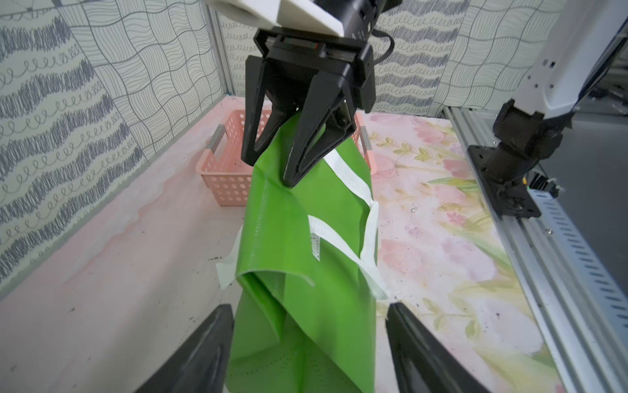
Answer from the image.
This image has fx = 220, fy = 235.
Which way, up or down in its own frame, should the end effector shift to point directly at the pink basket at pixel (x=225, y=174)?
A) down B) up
A)
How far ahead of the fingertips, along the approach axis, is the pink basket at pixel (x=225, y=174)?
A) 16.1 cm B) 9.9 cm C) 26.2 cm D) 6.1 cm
C)
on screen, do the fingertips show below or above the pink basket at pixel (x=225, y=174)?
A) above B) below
B)
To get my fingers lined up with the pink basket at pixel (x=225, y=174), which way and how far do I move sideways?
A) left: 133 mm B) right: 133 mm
A)
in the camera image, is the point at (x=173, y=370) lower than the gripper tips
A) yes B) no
A)
